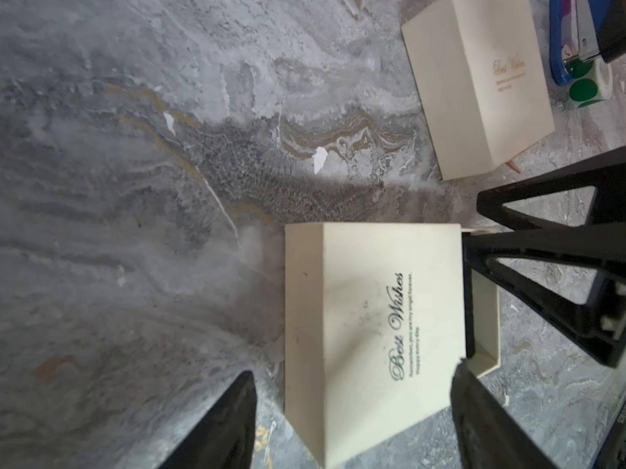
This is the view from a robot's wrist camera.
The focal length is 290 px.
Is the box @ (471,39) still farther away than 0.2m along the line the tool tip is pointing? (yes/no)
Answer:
No
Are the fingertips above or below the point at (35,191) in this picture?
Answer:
Below
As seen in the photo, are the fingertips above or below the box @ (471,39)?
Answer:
Below
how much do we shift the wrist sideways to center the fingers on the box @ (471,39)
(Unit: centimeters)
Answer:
right 6.3
